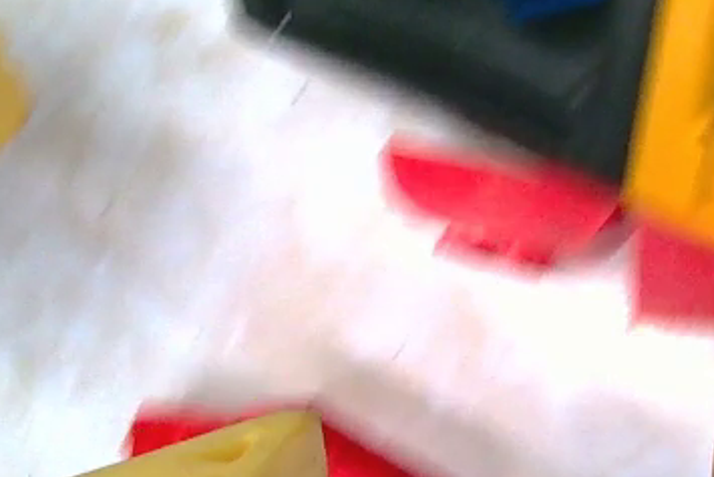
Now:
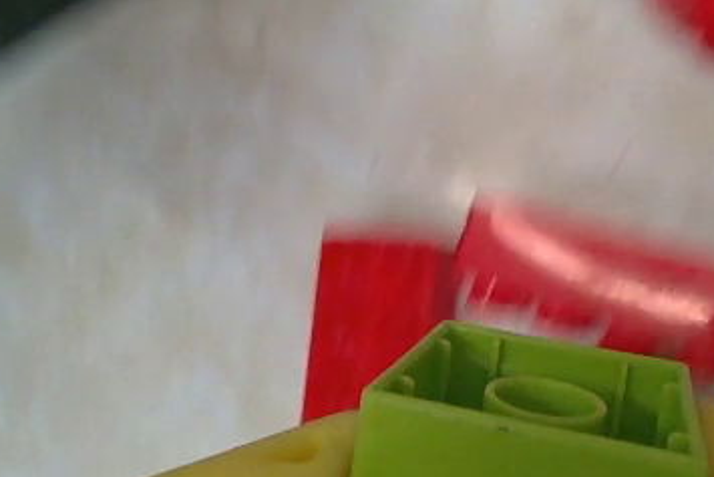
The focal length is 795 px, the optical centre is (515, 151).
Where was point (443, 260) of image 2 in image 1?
hidden
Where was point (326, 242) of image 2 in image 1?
[138, 421]
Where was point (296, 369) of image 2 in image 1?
out of view
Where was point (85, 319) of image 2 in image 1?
out of view
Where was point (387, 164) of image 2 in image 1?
[208, 337]
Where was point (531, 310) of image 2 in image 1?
out of view
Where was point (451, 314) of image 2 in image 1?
out of view
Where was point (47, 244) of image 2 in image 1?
out of view
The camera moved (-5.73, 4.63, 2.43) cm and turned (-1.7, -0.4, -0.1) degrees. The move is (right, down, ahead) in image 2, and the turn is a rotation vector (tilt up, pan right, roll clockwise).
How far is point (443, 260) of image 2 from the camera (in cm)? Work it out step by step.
Same point in image 1: hidden, so can't triangulate
Depth ≈ 19.5 cm
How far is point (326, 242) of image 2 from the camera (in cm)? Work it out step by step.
Same point in image 1: (138, 421)
Lens distortion: small
Corrected for the turn = (138, 421) rotated by (1.7, 0.4, 0.1) degrees = (148, 393)
Shift in x = 148 − 326 = -178 px
Pixels from centre = 148 − 515 = -367 px
Depth = (focal length × move right − pixels from centre × move ahead) / shift = (795 × (-5.73) − (-367) × 2.43) / (-178) = (-4555.35 − (-891.81)) / (-178) = -3663.54 / (-178) = 20.6 cm
